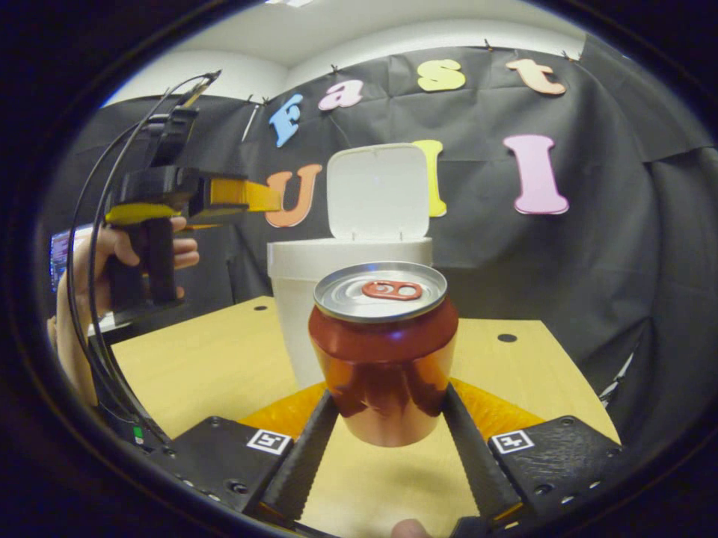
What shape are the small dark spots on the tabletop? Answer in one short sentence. They are round.
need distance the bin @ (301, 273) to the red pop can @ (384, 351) 8.1 inches
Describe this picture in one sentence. A gripper holds a red drink can in front of a white bin with its lid open, on a light wooden table, with colorful letters on a black backdrop behind and a hand holding another device on the left.
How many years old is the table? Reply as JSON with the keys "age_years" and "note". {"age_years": null, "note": "The table's age can't be told from the photo."}
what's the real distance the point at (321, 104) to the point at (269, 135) 13.2 inches
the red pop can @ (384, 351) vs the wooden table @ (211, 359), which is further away The wooden table
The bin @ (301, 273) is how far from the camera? 10.5 inches
